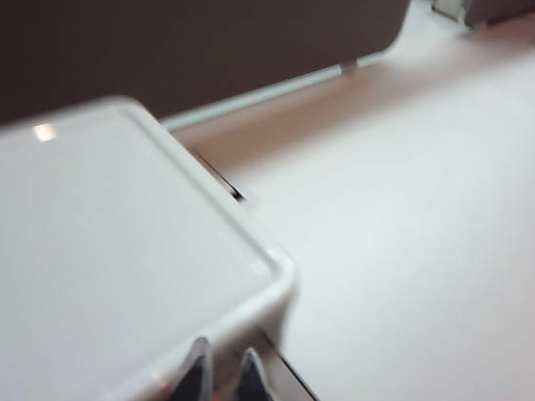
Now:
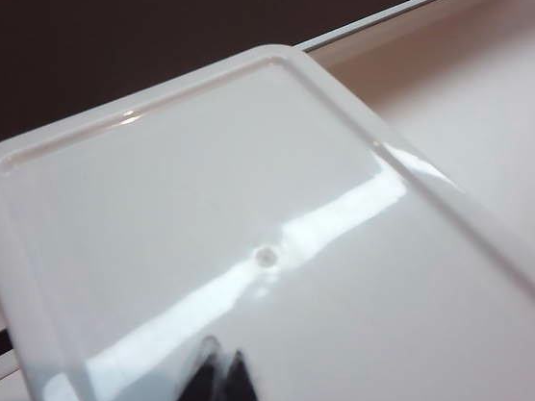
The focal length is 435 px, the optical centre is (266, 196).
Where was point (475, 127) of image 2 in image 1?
[323, 177]
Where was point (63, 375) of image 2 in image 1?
out of view
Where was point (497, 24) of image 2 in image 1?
[350, 106]
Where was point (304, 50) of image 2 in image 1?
[197, 120]
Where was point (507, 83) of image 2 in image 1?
[351, 147]
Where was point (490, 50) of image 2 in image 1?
[341, 124]
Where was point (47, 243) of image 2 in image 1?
out of view
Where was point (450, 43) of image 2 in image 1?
[313, 118]
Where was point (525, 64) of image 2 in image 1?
[367, 134]
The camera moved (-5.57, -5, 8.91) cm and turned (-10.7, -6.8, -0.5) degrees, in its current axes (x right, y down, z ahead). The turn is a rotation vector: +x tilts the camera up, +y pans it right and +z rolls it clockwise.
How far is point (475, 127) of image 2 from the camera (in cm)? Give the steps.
Match in image 1: (323, 177)
Lens distortion: small
Without the rotation = (323, 177) rotated by (10.7, 6.8, 0.5) degrees = (380, 93)
Disparity in x = 380 − 475 = -95 px
Pixels from centre = 380 − 266 = 114 px
Depth = (focal length × move right − pixels from centre × move ahead) ÷ disparity = (435 × (-5.57) − 114 × 8.91) ÷ (-95) = (-2422.95 − 1015.74) ÷ (-95) = -3438.69 ÷ (-95) = 36.2 cm
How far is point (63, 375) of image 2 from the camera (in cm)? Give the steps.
Match in image 1: out of view, so can't triangulate
Depth ≈ 9.6 cm
